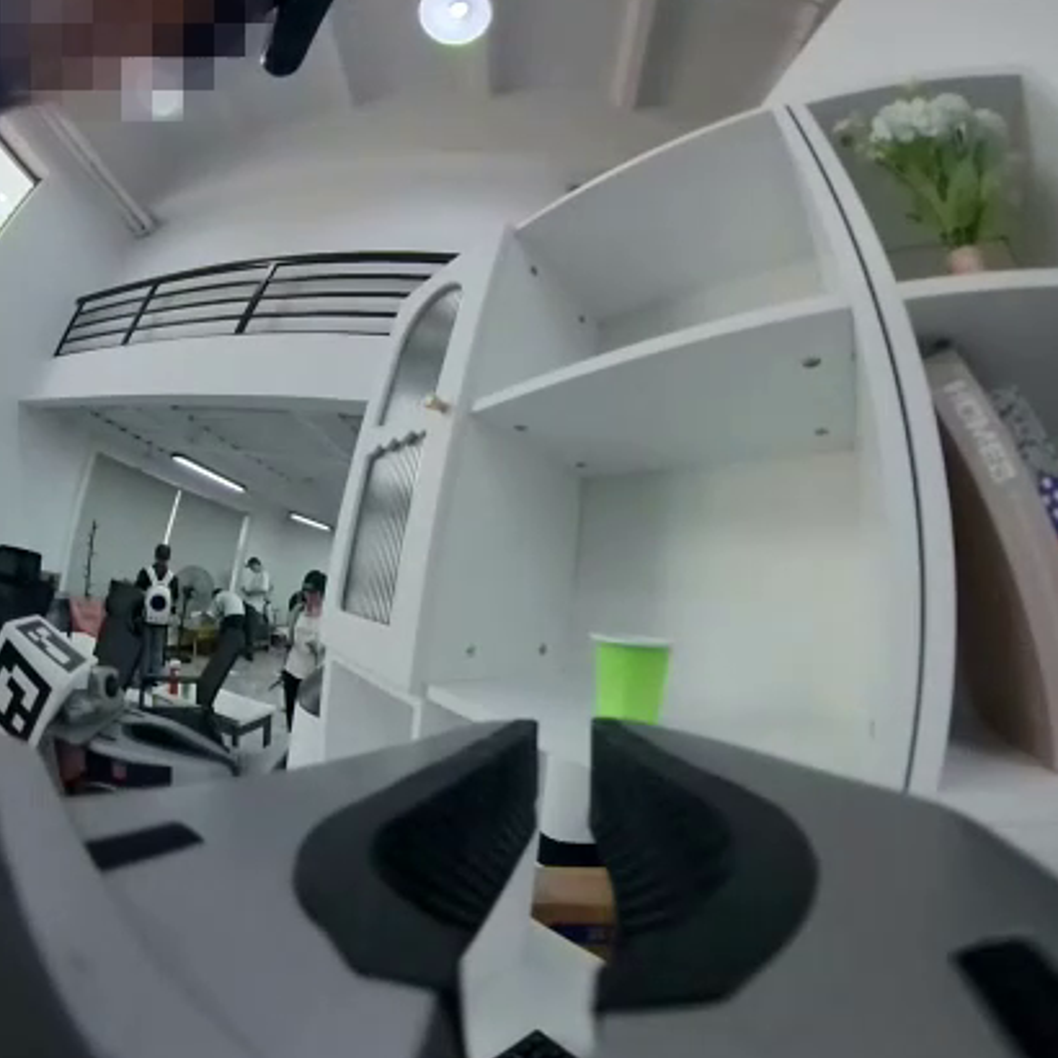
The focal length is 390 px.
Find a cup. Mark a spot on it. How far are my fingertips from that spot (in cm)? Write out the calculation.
Where the fingertips would meet: at (543, 701), depth ≈ 10.7 cm
Cup: at (633, 677), depth ≈ 29.5 cm
Forward = object depth - fingertip depth = 29.5 - 10.7 = 18.8 cm
Right of the fingertips ≈ 5.9 cm
Down from the fingertips ≈ 7.3 cm
Distance = √(forward² + right² + down²) = √(18.8² + 5.9² + 7.3²) = 21.0 cm
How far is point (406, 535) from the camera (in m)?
0.432
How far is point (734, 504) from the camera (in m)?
0.471
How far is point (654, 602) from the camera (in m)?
0.506
